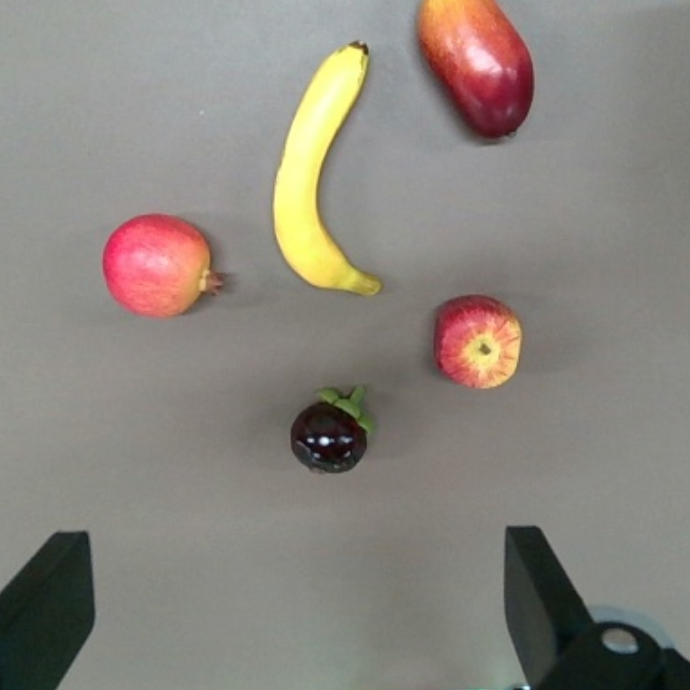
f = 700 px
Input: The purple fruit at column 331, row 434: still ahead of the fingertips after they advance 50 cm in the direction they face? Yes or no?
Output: no
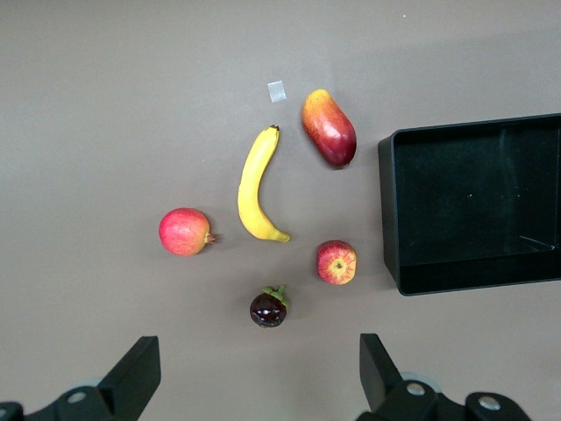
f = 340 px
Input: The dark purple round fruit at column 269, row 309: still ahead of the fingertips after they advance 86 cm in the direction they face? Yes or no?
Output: no
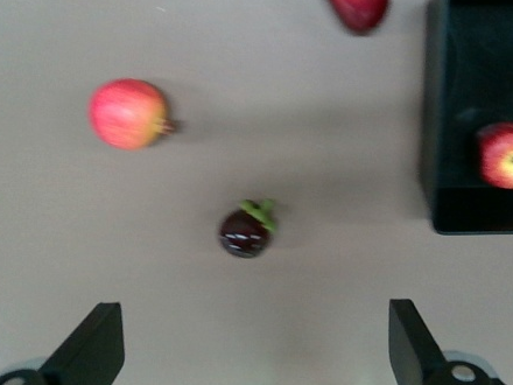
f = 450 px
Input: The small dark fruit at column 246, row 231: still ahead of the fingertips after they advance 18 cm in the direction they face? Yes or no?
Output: yes
